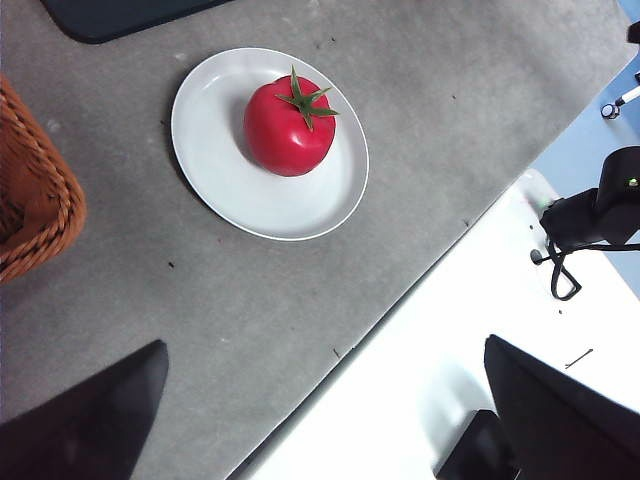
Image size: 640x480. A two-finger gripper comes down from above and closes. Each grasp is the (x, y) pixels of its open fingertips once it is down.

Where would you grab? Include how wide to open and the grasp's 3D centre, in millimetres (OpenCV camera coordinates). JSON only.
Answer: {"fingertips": [[246, 91], [331, 160]], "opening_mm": 90, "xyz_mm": [-32, -97, 387]}

